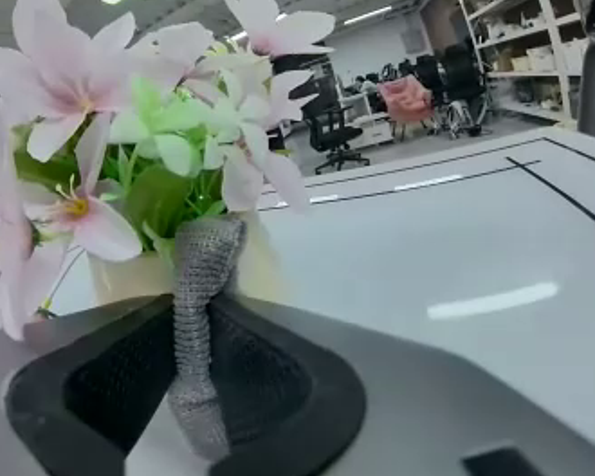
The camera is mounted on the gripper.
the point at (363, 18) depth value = 4.70 m
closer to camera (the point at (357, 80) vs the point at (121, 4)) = The point at (121, 4)
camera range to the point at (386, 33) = 4.85 m
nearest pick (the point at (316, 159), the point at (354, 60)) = The point at (316, 159)
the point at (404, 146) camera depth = 3.59 m
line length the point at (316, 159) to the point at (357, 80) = 2.65 m
